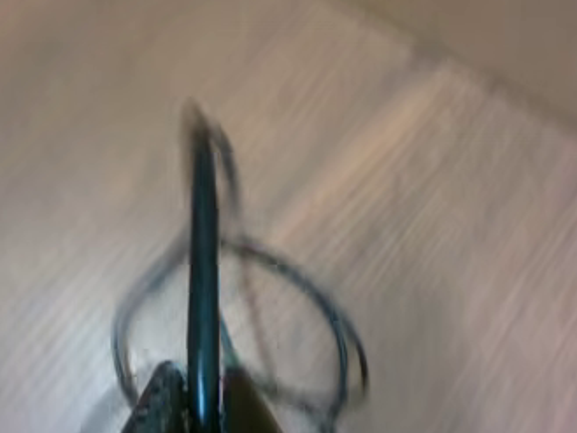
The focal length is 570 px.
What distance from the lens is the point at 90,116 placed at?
1.502 feet

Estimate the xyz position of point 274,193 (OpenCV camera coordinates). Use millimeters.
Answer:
(-12, -18, 447)

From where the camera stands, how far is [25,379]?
1.276ft

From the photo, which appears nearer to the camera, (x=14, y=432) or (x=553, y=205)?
(x=14, y=432)

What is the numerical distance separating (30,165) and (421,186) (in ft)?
1.026

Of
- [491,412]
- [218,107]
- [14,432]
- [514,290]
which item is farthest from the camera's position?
[218,107]

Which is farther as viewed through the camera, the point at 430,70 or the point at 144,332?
the point at 430,70

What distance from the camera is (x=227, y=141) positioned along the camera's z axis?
0.459 m

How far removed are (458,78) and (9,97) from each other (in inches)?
15.04

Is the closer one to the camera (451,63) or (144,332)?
(144,332)

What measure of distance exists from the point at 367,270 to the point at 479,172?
122 mm

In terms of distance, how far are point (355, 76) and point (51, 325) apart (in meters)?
0.314

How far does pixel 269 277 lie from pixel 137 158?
0.469ft

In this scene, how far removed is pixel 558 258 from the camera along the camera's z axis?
1.465 feet

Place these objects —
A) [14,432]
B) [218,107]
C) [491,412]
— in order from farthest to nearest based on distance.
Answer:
[218,107] > [491,412] > [14,432]

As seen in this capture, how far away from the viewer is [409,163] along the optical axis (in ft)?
1.519

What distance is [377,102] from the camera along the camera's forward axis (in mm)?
479

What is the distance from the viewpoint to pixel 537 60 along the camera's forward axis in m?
0.441

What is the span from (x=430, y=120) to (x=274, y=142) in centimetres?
12.9

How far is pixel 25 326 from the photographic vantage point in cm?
40.0

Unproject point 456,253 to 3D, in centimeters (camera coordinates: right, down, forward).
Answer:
(12.3, 2.7, 44.2)

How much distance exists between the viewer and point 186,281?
41.7 centimetres

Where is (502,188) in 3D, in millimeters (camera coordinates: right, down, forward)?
(163, -22, 462)
